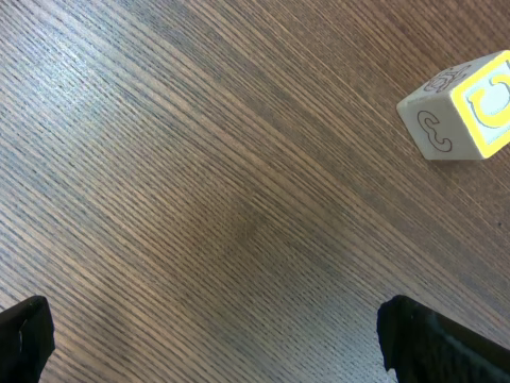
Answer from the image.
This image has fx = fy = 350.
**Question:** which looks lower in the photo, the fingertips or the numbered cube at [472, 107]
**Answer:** the fingertips

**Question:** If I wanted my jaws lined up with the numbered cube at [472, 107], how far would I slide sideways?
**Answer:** right 93mm

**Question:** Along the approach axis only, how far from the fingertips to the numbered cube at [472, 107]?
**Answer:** 57mm

